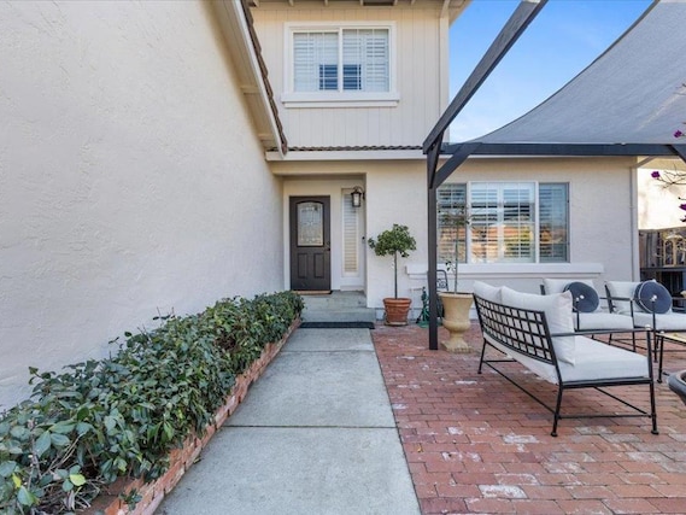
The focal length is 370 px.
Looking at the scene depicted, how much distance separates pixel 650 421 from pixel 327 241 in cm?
622

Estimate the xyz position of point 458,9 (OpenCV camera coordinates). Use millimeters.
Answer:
(2168, -4652, 6858)

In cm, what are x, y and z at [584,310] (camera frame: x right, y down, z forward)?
(352, 77, 536)

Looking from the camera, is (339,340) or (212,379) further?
(339,340)

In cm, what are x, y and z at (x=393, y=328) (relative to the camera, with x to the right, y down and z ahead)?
(89, 126, 646)

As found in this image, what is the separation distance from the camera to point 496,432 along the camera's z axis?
9.18ft

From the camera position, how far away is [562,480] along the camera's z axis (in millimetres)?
2216

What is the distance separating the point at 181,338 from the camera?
102 inches

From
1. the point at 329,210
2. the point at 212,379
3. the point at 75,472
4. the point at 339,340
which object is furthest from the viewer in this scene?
the point at 329,210

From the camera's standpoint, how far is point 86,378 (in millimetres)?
2002

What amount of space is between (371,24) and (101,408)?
7.57 m

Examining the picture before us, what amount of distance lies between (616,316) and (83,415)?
5685 mm

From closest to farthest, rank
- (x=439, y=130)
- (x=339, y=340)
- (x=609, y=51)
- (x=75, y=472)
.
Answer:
(x=75, y=472) → (x=609, y=51) → (x=439, y=130) → (x=339, y=340)

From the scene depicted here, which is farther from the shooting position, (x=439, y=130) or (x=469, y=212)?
(x=469, y=212)

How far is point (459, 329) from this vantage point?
5060 millimetres

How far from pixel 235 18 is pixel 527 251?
20.4 ft

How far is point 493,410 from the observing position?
10.5 feet

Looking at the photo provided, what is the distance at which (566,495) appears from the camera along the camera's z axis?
209 cm

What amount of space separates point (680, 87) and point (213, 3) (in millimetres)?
4888

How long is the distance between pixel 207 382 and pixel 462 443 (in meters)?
1.84

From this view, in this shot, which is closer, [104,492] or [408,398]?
[104,492]

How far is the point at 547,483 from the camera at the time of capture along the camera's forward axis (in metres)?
2.19

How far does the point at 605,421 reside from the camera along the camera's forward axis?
2990 millimetres
